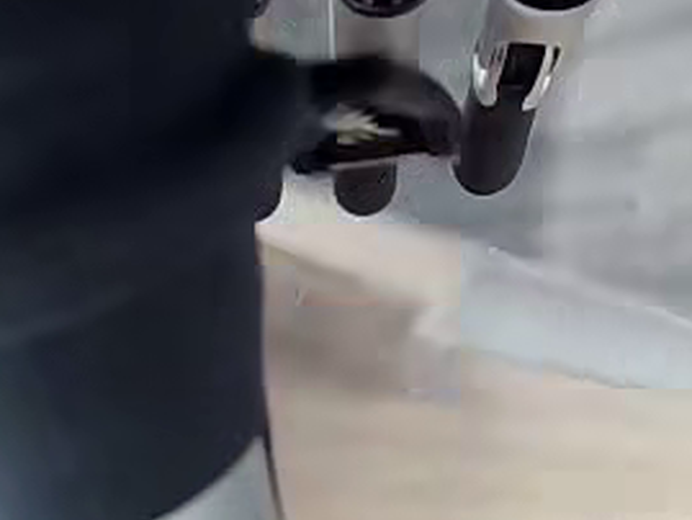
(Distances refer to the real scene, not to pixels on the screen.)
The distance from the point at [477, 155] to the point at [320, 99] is 0.040 m.
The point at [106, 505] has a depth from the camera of 0.062 m.
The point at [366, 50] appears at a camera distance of 0.161 m.
